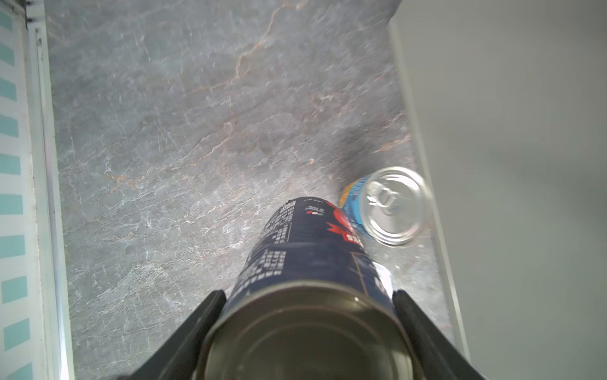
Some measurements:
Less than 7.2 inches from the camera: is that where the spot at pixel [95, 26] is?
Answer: No
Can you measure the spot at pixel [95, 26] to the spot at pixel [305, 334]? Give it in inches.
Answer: 21.0
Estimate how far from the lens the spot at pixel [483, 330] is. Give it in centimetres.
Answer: 28.2
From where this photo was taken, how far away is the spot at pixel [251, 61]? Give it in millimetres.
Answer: 361
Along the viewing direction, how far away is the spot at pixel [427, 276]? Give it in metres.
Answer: 0.345
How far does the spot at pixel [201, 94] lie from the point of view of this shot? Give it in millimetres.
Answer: 350
